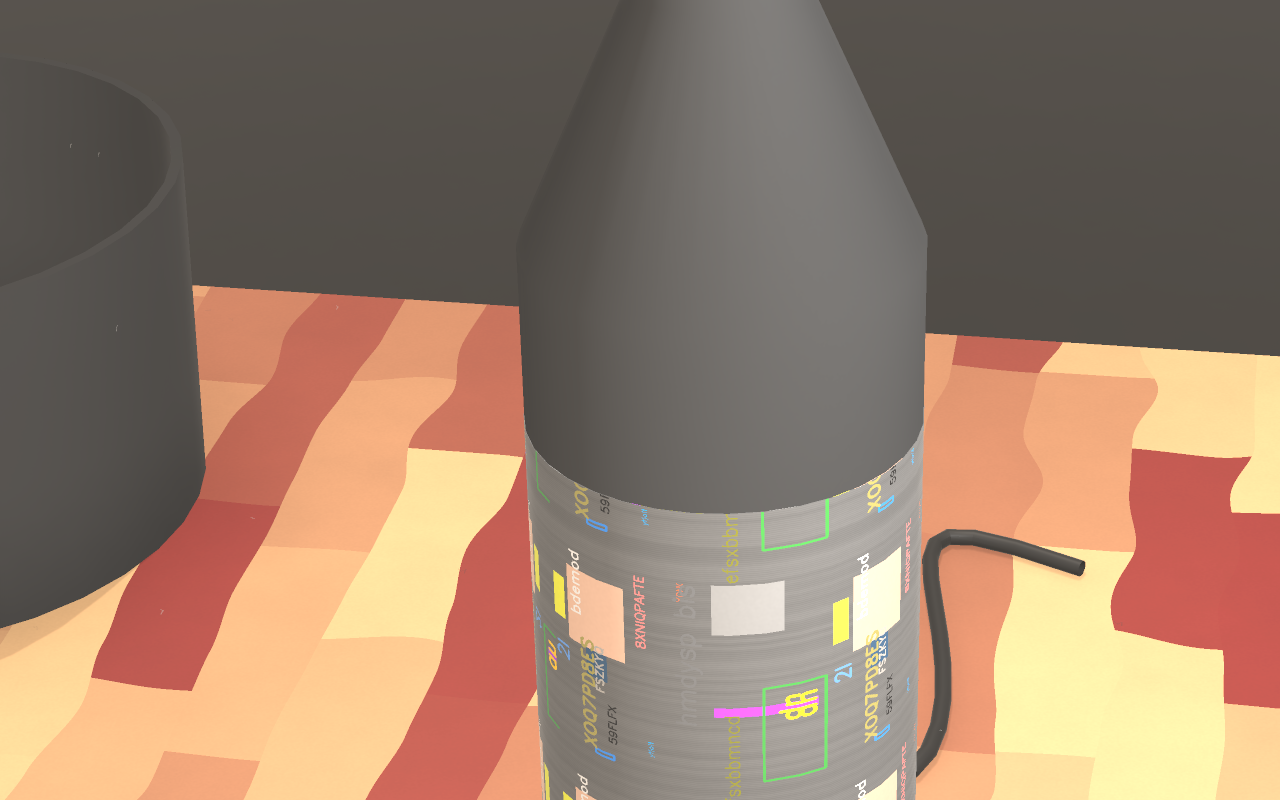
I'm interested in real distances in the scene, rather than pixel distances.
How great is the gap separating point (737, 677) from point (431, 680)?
0.217 m

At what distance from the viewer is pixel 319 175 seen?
8.757 feet

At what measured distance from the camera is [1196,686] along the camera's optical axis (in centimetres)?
78.4

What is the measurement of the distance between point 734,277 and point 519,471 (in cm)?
33.5

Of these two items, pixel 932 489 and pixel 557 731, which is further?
pixel 932 489

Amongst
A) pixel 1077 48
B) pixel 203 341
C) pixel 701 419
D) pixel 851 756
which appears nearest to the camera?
pixel 701 419

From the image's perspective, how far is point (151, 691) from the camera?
31.24 inches

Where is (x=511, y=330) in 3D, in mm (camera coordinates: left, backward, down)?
(39, -956, -21)

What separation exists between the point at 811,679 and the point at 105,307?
0.278m

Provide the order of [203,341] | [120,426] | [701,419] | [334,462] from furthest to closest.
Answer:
1. [203,341]
2. [334,462]
3. [120,426]
4. [701,419]

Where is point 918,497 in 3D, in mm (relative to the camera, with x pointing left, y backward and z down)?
(-53, -603, 18)

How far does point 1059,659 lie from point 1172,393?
0.143 metres

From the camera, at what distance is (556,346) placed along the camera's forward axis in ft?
1.881

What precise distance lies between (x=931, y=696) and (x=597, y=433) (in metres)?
0.234

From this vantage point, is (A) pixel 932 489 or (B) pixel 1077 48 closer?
(A) pixel 932 489

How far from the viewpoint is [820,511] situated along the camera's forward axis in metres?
0.577

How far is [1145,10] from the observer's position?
2.938 metres

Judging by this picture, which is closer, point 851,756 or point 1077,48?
point 851,756

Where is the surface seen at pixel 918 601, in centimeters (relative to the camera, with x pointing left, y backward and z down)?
(-5.4, -61.7, 3.9)

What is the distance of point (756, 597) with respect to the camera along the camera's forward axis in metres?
0.582

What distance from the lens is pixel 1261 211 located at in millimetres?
2566

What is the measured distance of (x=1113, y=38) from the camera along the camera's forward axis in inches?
113.47

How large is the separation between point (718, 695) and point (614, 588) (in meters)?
0.028
